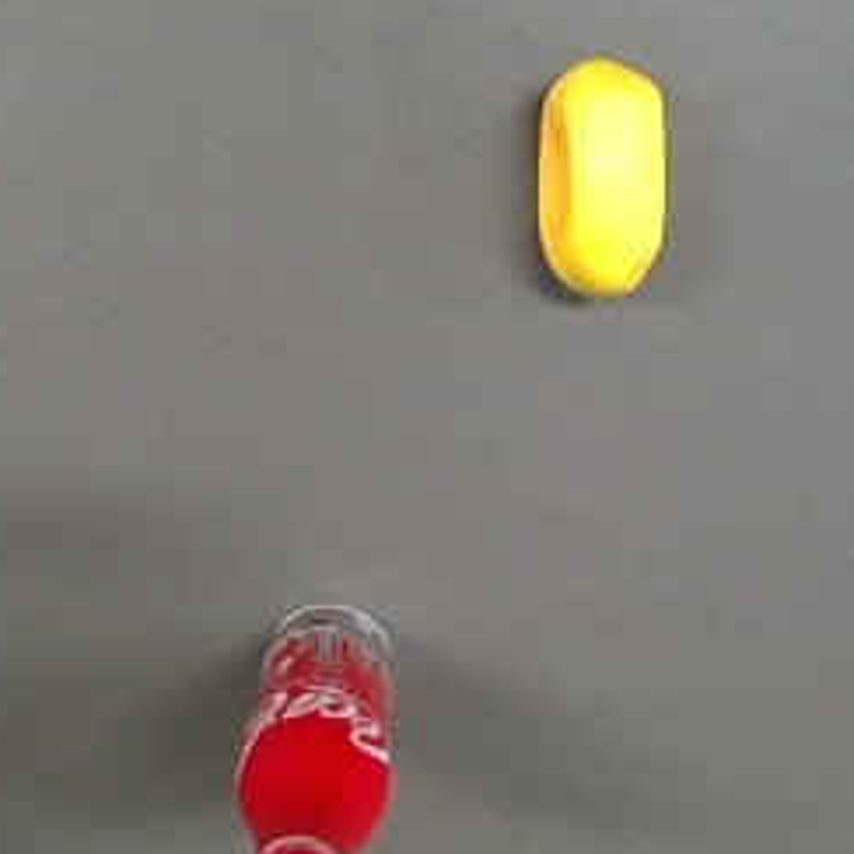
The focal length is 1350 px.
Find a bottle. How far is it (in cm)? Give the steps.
Position in the image: (320, 736)
Endpoints: (239, 780), (386, 780)
Span in the image = 386 - 239 = 147 px
Physical span ≈ 5.0 cm
Distance from the camera = focal length * physical span / span in the image = 1350 * 5.0 / 147 = 45.9 cm
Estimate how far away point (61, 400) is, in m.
0.54
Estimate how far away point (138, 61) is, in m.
0.51
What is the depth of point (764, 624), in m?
0.55
